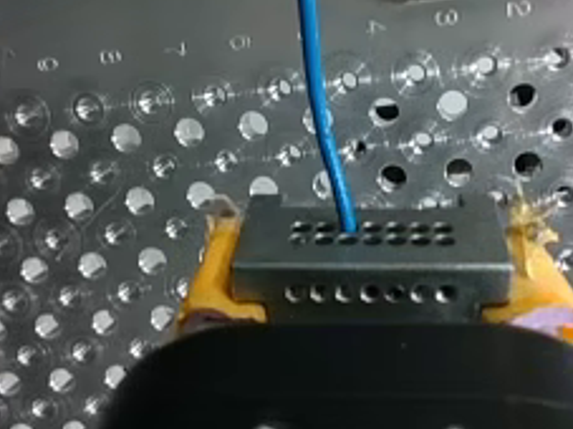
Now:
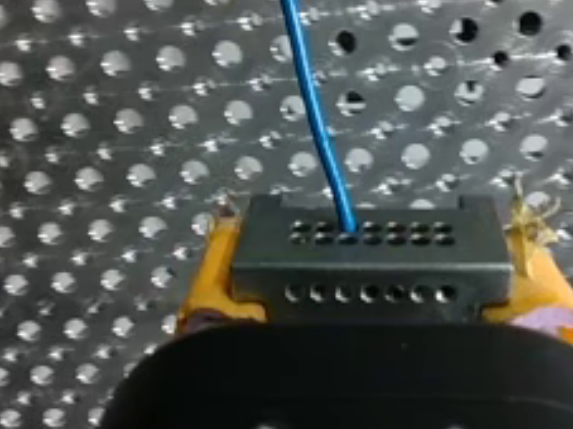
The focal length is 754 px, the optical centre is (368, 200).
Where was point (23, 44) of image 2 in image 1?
[38, 181]
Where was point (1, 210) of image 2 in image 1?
[9, 357]
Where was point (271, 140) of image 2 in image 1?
hidden
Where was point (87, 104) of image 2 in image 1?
[107, 244]
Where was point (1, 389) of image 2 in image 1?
out of view
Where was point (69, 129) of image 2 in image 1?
[87, 271]
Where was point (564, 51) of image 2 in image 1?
out of view
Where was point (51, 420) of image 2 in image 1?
out of view
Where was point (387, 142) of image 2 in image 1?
hidden
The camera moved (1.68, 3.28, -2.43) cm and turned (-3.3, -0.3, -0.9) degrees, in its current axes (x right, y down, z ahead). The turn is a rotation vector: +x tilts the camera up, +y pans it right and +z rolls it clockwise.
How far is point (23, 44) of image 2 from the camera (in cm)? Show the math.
Match in image 1: (38, 181)
Lens distortion: small
With the camera's turn undone = (38, 181) rotated by (3.3, 0.3, 0.9) degrees = (42, 132)
Disparity in y = 132 - 44 = 88 px
Pixels from centre = 132 - 200 = -68 px
Depth = (focal length × move down - pixels from centre × move ahead) / disparity = (754 × 3.28 - (-68) × (-2.43)) / 88 = (2473.12 - 165.24) / 88 = 2307.88 / 88 = 26.2 cm
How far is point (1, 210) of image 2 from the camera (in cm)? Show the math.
Match in image 1: (9, 357)
Lens distortion: small
With the camera's turn undone = (9, 357) rotated by (3.3, 0.3, 0.9) degrees = (15, 306)
Disparity in y = 306 - 210 = 96 px
Pixels from centre = 306 - 200 = 106 px
Depth = (focal length × move down - pixels from centre × move ahead) / disparity = (754 × 3.28 - 106 × (-2.43)) / 96 = (2473.12 - (-257.58)) / 96 = 2730.7 / 96 = 28.4 cm
